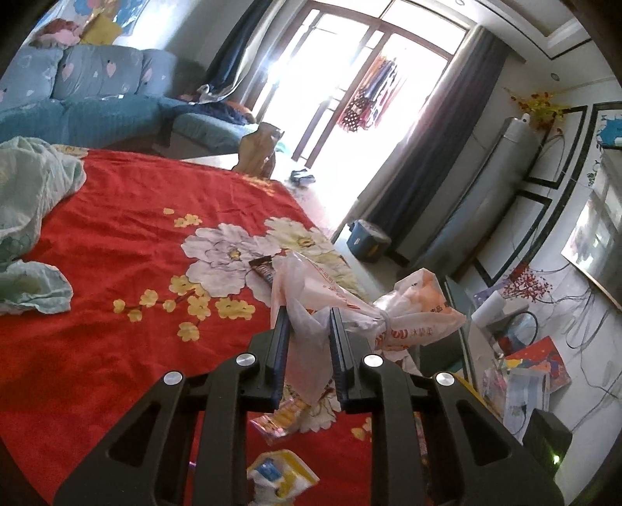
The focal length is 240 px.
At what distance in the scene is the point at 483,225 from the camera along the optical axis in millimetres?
1544

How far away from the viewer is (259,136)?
0.869 m

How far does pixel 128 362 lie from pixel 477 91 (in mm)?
2496

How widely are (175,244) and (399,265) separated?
2.173 metres

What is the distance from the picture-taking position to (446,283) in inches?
48.93

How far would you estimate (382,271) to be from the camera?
194.6 cm

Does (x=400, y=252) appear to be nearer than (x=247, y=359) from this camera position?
No

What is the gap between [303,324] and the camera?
0.116m

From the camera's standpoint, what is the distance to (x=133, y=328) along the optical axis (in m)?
0.166

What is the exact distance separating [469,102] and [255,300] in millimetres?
2263

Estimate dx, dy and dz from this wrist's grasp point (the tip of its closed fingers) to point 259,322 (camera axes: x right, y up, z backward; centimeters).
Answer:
(-5.5, -3.9, -12.2)

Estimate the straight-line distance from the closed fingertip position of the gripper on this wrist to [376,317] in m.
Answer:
0.050

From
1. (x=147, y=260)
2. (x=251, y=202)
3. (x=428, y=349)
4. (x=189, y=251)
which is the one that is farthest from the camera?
(x=428, y=349)

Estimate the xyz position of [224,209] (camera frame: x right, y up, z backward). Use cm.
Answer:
(-15.1, 8.1, -40.0)

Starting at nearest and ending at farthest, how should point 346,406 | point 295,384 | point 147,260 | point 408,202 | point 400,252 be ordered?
point 346,406
point 295,384
point 147,260
point 408,202
point 400,252

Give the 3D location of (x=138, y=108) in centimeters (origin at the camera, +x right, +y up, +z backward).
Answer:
(-131.9, 112.9, -121.8)

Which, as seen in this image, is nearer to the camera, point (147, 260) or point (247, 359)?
point (247, 359)

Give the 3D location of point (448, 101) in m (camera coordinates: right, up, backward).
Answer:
(1.167, 1.288, -1.442)

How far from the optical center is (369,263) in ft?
6.377

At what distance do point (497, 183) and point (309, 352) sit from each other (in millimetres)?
1994

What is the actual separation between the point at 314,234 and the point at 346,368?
0.419 m

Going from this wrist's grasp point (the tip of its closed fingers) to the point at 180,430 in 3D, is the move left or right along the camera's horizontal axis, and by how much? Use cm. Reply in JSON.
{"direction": "left", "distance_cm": 3.6}

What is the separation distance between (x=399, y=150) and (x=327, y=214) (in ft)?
3.846

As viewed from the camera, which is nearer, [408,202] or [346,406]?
[346,406]

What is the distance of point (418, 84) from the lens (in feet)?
6.501

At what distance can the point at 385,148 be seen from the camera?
243.4 cm

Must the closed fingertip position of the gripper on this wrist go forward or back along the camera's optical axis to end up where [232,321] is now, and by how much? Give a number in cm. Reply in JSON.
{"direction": "forward", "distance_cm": 10.6}
